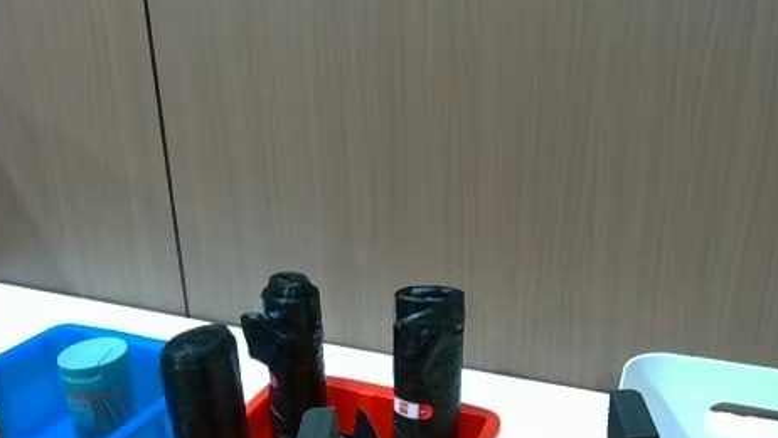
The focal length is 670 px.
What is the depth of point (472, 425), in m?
0.46
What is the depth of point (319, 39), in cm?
59.7
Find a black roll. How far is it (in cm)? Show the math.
Location: (430, 312)
Edges: (395, 406), (457, 407)
Apparent size = sqrt((457 - 395)^2 + (407 - 406)^2) = 62 px
Real size: about 4.0 cm
Depth = focal length * real size / apparent size = 670 * 4.0 / 62 = 43.2 cm
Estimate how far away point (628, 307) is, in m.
0.58
